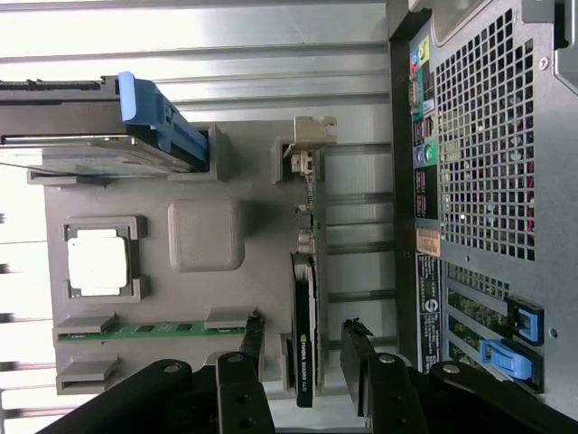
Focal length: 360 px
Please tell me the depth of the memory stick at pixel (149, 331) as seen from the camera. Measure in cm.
around 26.5 cm
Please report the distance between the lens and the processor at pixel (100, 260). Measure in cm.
around 26.2 cm
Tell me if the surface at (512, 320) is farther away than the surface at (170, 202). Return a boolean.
false
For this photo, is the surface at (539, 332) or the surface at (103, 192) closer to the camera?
the surface at (539, 332)
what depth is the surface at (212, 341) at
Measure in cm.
around 28.3 cm
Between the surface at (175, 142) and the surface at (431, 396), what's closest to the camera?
the surface at (431, 396)
